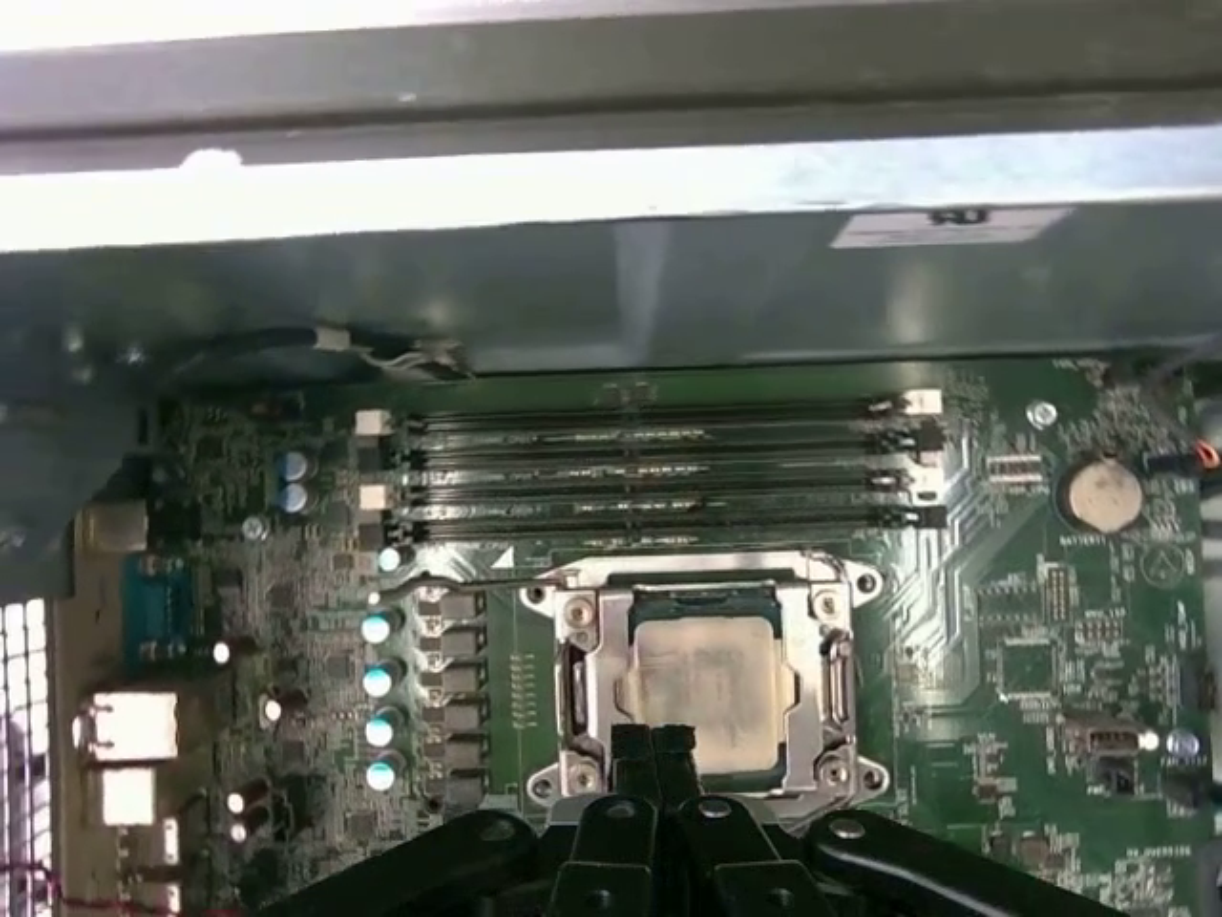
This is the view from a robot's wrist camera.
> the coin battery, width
0.022 metres
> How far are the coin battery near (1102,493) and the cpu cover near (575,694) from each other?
0.157 metres
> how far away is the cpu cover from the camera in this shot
0.213 metres
